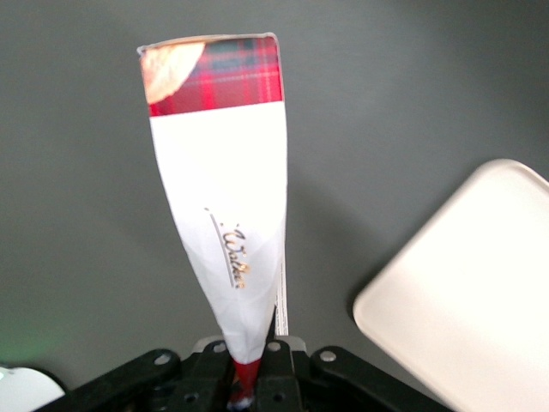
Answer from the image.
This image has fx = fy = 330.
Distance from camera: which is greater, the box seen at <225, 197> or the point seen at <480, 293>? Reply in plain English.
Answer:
I think the point seen at <480, 293>.
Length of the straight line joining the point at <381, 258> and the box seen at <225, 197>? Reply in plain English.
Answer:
It comes to 0.355m.
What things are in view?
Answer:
Gripper, printed packet, pale rounded object, white object, grey surface
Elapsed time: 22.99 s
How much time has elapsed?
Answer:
The elapsed time is 22.99 s.
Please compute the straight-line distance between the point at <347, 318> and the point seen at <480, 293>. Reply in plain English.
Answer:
Close to 0.161m.
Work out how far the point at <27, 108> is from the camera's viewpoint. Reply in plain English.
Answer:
Approximately 0.457m.
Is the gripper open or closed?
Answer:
The gripper is closed on the packet.
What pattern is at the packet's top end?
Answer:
Plaid
